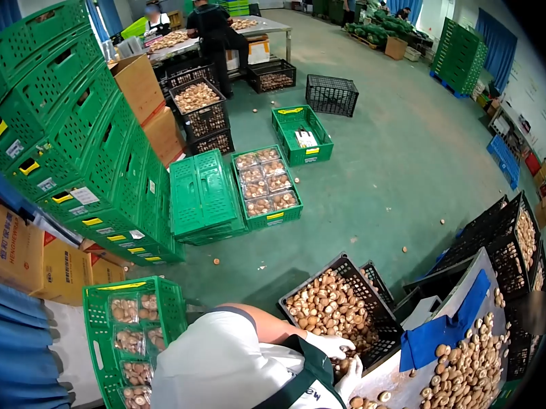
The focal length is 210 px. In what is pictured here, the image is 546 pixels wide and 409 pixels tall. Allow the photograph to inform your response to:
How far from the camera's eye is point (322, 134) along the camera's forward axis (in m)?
1.79

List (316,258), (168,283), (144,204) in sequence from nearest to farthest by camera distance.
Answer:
(168,283), (144,204), (316,258)

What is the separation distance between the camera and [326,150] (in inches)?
67.44

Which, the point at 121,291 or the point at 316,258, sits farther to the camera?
the point at 316,258

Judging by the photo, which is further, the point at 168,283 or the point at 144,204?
the point at 144,204

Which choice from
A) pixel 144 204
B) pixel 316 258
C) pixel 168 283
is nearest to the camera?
pixel 168 283

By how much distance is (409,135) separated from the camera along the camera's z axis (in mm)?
1558

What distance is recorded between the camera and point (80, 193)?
525 mm

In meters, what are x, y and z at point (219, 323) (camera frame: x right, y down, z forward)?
(-0.069, 0.161, 0.245)

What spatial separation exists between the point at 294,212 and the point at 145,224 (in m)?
0.95

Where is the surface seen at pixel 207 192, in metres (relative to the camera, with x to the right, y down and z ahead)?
(-0.412, -0.074, 1.278)

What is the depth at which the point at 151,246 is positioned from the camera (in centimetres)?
104.6

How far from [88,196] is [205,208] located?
0.72 meters

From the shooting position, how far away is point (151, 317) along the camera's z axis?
63.1cm

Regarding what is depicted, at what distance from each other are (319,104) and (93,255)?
2479 mm

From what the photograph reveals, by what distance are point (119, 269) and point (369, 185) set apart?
2167mm

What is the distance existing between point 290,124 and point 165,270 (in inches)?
66.48

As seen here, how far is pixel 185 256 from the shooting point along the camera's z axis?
1.37 metres

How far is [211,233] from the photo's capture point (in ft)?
4.04

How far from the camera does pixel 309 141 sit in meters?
1.87

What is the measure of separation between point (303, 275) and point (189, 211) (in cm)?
84.9

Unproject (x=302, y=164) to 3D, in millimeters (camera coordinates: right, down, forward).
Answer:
(256, -345, 1779)

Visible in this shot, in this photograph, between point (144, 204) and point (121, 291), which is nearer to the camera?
point (121, 291)
